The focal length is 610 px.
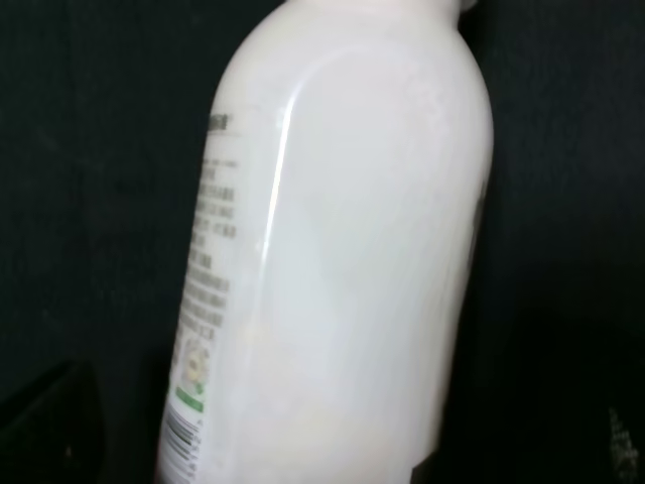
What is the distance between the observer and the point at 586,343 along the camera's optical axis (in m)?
0.17

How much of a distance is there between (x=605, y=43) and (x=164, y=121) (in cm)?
12.0

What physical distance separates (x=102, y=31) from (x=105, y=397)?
0.299 feet

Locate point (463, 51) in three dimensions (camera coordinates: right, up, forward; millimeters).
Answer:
(27, 36, 118)

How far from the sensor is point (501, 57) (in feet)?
0.54

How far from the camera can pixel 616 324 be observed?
0.17 metres

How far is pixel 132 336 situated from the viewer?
0.16m

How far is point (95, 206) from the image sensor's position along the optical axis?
154 mm

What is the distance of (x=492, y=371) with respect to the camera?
16.8 cm

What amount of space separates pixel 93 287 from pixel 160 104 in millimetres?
49

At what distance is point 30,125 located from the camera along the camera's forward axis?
15.2cm

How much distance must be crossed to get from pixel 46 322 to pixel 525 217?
0.13 m

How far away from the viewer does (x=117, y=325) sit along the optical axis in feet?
0.51

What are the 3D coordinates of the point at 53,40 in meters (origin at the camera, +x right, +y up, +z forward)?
(-0.065, 0.048, 0.152)

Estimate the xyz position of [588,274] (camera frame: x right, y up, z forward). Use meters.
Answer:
(0.073, -0.010, 0.170)

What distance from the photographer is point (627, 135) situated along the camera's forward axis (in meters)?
0.17

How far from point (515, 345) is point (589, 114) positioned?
0.217 ft
